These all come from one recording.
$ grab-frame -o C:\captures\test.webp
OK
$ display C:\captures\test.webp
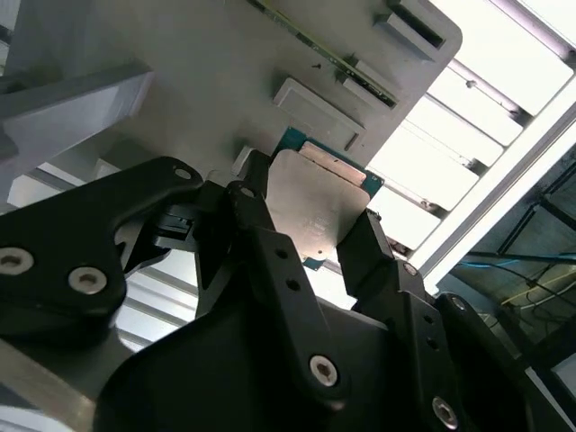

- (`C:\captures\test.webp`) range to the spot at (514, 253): 47.7 inches
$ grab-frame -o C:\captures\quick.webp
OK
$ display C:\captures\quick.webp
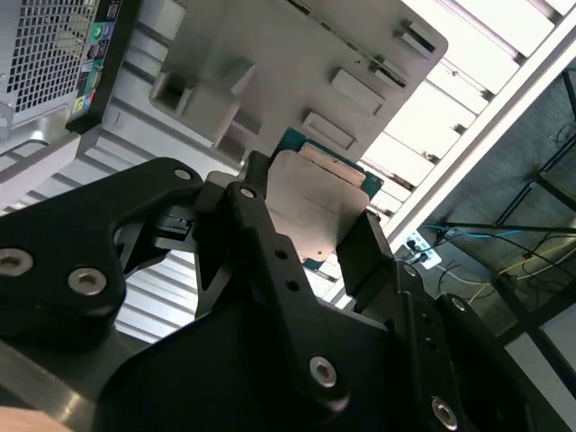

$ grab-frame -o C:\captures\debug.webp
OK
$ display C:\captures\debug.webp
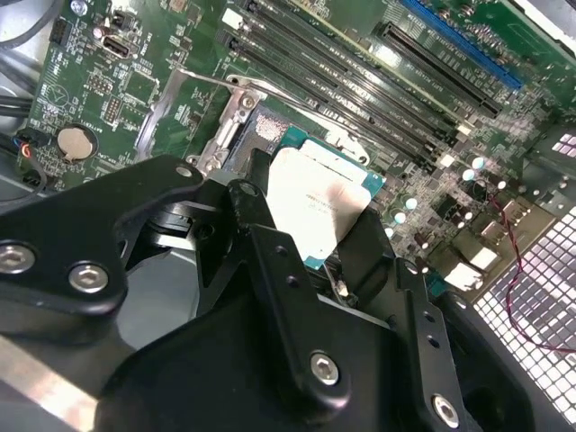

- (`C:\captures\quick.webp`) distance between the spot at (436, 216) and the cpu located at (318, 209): 52.0 inches
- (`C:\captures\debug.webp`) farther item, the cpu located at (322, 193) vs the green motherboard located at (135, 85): the green motherboard
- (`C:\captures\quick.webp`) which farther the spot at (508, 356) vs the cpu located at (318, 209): the cpu located at (318, 209)
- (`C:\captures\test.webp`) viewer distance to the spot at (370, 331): 3.5 inches
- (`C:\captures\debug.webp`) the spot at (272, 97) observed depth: 8.4 inches
